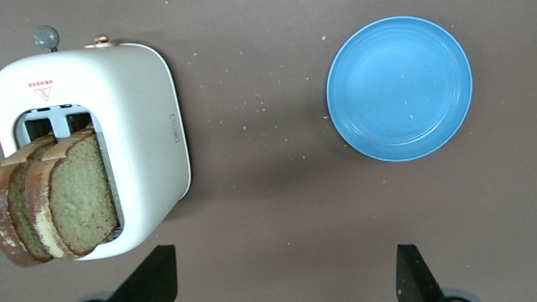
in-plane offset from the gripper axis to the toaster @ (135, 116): Left: 0.177 m; up: 0.037 m
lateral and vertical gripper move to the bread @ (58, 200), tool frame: Left: 0.206 m; down: 0.027 m
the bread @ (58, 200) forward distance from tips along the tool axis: 0.150 m
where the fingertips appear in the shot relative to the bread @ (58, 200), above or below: Below
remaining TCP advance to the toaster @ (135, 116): 0.233 m
